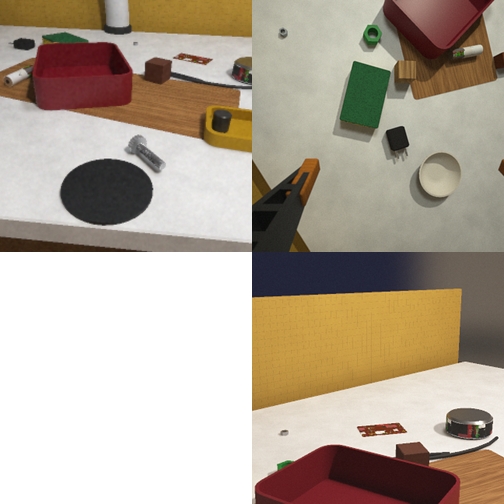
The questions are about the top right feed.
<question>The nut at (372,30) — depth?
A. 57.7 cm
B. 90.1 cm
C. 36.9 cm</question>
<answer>C</answer>
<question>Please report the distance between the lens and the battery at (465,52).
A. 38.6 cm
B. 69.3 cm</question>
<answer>A</answer>
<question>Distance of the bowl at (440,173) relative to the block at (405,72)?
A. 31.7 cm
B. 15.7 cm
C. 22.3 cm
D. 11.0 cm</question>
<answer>C</answer>
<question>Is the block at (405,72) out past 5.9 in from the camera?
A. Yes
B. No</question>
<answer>A</answer>
